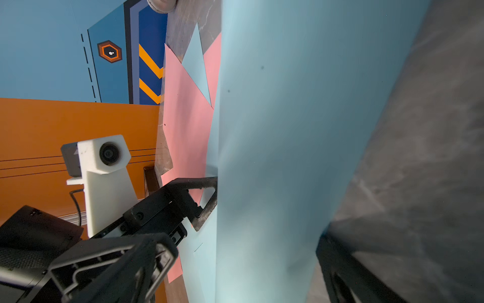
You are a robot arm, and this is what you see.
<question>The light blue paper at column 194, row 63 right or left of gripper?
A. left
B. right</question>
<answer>A.</answer>
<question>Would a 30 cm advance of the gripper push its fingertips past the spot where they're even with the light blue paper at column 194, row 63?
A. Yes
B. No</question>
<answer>A.</answer>
